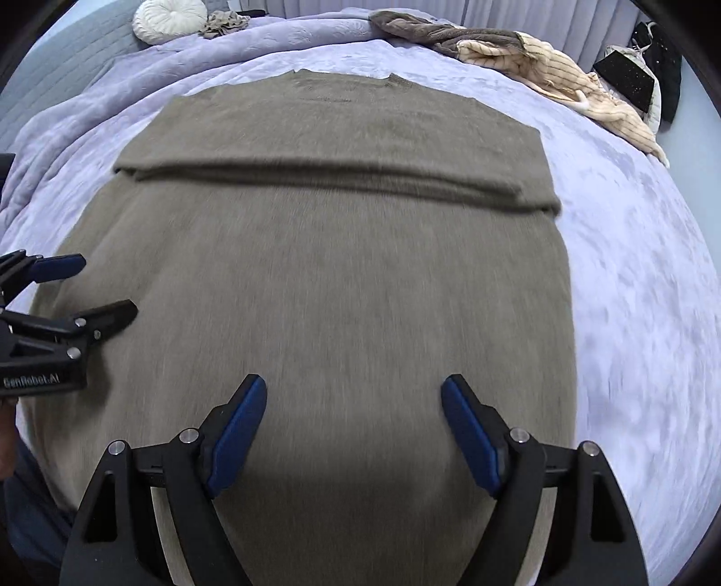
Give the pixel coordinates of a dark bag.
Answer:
[631,81]

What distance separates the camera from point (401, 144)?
186 millimetres

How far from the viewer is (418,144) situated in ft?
0.617

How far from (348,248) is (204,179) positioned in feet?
0.439

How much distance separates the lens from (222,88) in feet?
0.848

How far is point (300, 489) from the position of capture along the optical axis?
9.0 centimetres

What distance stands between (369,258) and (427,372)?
6.4 centimetres

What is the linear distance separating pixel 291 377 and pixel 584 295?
0.180 meters

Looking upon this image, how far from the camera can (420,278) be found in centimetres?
13.5

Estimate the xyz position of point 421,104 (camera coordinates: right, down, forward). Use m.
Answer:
(0.073, -0.219, 0.233)

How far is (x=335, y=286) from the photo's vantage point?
0.132 meters

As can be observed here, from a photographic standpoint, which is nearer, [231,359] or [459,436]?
[459,436]

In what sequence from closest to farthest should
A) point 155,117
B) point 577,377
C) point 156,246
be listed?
point 577,377
point 156,246
point 155,117

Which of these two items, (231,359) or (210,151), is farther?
(210,151)

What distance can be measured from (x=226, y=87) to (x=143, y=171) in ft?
0.641

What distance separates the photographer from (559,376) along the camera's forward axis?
109mm

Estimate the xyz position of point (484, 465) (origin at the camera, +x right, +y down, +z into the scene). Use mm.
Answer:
(39, 46, 66)

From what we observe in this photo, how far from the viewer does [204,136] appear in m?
0.206
